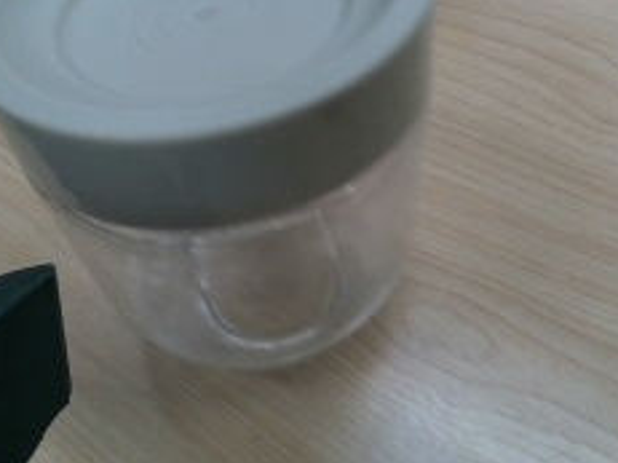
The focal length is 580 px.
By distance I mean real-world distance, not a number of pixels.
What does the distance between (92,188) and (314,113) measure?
3.4 cm

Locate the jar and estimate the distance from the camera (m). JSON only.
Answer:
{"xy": [231, 159], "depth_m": 0.078}

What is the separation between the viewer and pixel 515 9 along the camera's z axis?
231mm

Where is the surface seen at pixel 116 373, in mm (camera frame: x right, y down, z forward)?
(-50, 37, 148)

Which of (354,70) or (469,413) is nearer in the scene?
(354,70)

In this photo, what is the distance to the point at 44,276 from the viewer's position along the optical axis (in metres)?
0.080

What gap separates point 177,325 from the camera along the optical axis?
5.54 inches

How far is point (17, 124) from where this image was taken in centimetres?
8.1

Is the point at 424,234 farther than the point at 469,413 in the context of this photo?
Yes

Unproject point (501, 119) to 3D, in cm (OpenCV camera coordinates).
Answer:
(6.4, -3.7, 19.4)

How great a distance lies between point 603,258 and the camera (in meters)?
0.160

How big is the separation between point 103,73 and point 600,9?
20.5 centimetres

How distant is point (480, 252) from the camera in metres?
0.164

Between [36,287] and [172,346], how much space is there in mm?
71

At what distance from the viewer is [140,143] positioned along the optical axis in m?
0.075

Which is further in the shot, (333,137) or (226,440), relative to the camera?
(226,440)

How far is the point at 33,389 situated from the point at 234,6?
7.1 centimetres

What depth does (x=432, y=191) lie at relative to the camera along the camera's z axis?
0.178m
